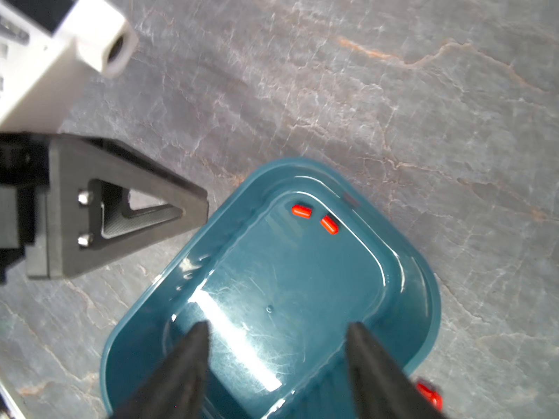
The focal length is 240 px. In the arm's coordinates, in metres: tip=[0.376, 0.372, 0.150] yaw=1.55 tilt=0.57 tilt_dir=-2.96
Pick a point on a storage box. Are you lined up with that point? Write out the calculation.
Storage box: pixel (283, 290)
Spot straight below the gripper: (293, 275)
Offset right in the picture ≈ -0.010 m
Offset up in the picture ≈ -0.014 m
Picture right, in the arm's axes = (cos(yaw), sin(yaw)) = (cos(1.55), sin(1.55)) = (0.021, 1.000)
Picture up, in the arm's axes = (-sin(yaw), cos(yaw)) = (-1.000, 0.021)
Move = offset right · picture right + offset up · picture up = -0.010 · (0.021, 1.000) + (-0.014) · (-1.000, 0.021) = (0.014, -0.010) m
New position = tip + move = (0.376, 0.372) + (0.014, -0.010) = (0.390, 0.362) m
Distance to move = √(0.014² + (-0.010)²) = 0.017 m
Lined up (within 0.02 m)? 0.017 < 0.02, so yes
